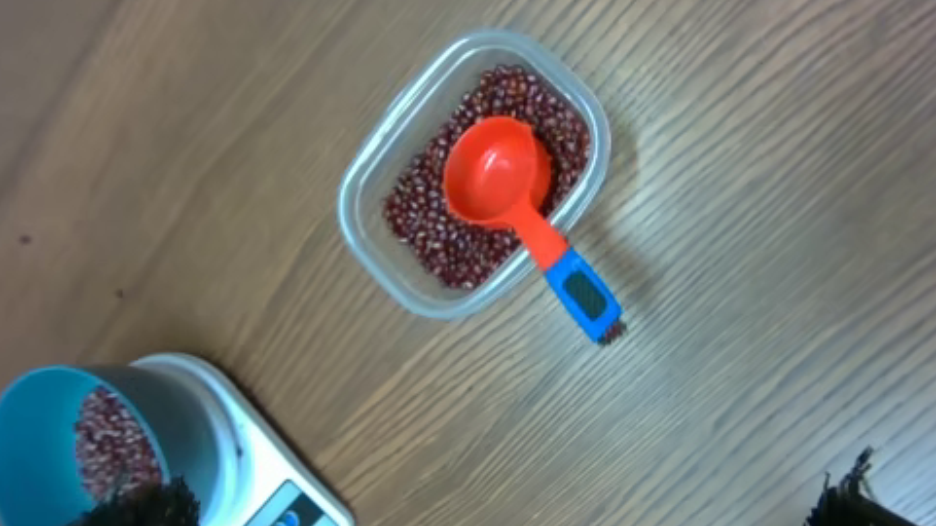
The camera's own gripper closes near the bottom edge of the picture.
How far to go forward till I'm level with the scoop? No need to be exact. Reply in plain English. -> Still 290mm.
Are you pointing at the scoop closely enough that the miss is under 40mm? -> yes
